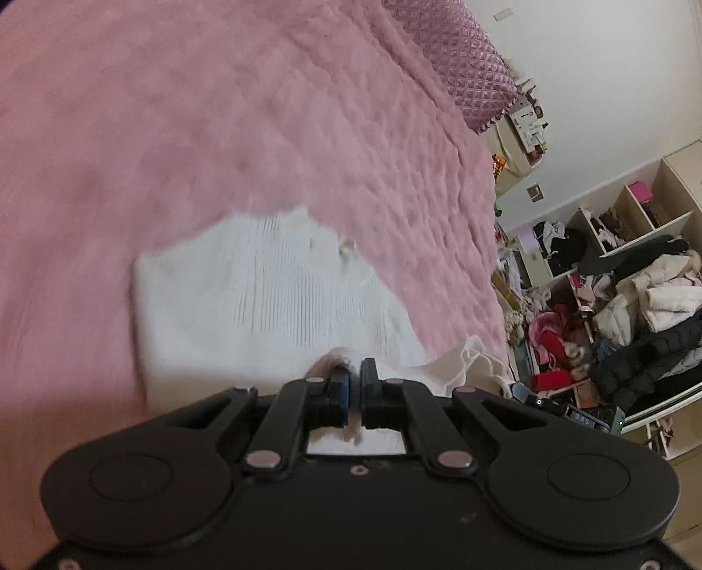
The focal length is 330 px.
Which is nearer to the camera, would you say: the spot at x=352, y=254 or the spot at x=126, y=179? spot at x=126, y=179
what's the real distance the spot at x=559, y=285 to the spot at x=392, y=172
Answer in cm. 209.1
So how far away from us is the spot at x=351, y=158 in this picture, in cm? 61.1
Estimate depth: the spot at x=392, y=172. Answer in cm. 75.7
Which one is deeper in the image, the spot at x=241, y=105 or the spot at x=237, y=213? spot at x=241, y=105
At what distance from the camera does the spot at x=559, y=285 appear, in cm? 224.0
I want to know how far the spot at x=126, y=179 is from the spot at x=352, y=254. Answer in cm. 31.6
